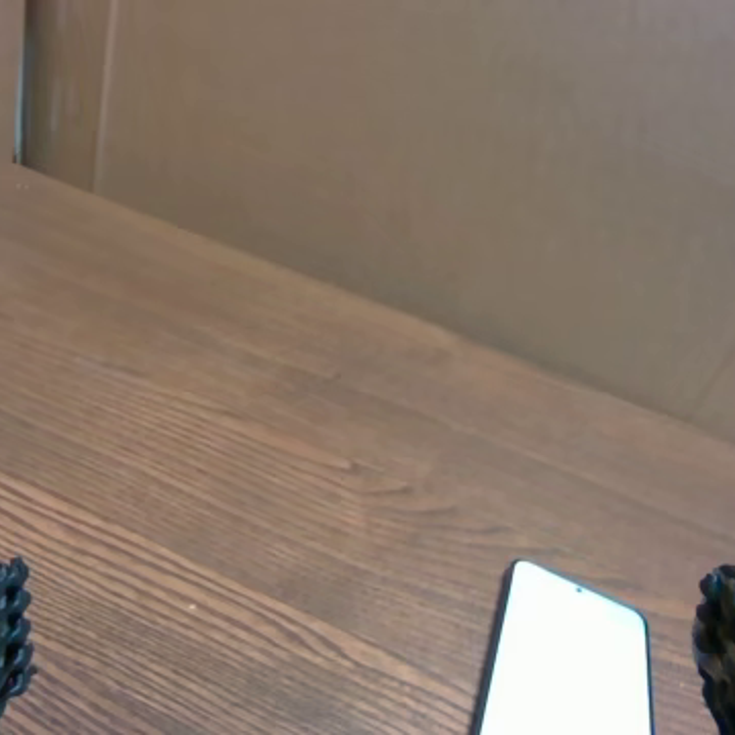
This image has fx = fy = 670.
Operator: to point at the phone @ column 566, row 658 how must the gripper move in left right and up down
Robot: Jog 10.5 centimetres right and 18.5 centimetres down.
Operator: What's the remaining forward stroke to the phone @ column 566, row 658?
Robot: It's 14.7 centimetres.
